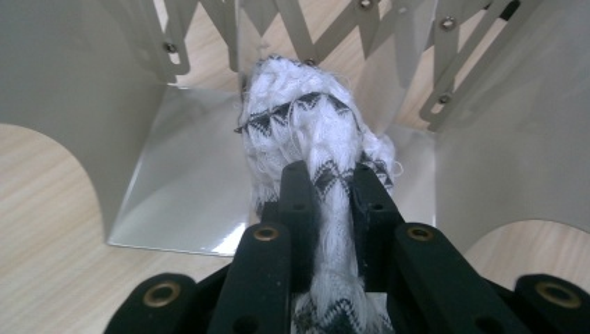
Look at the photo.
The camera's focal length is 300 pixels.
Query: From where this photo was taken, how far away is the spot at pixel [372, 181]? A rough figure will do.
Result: Along the camera's viewing axis, the spot at pixel [372, 181] is 0.09 m out.
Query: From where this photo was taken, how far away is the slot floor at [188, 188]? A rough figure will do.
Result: Along the camera's viewing axis, the slot floor at [188, 188] is 0.21 m out.
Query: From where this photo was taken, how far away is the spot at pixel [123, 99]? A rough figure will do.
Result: Along the camera's viewing axis, the spot at pixel [123, 99] is 0.20 m out.
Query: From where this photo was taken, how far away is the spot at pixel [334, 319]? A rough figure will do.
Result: Along the camera's viewing axis, the spot at pixel [334, 319] is 0.07 m out.
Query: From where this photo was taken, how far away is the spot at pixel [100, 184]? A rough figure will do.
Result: Along the camera's viewing axis, the spot at pixel [100, 184] is 0.19 m out.
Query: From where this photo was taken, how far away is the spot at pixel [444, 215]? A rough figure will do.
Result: Along the camera's viewing axis, the spot at pixel [444, 215] is 0.22 m out.
